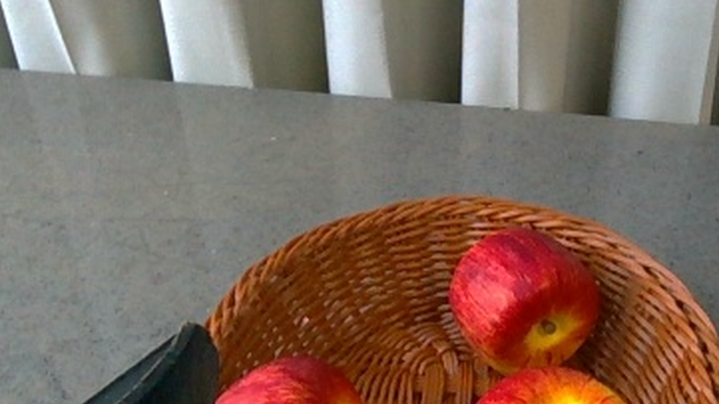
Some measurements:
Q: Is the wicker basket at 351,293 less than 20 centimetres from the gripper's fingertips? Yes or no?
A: No.
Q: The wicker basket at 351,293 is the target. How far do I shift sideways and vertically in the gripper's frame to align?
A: 6.6 centimetres to the left, then 19.5 centimetres down.
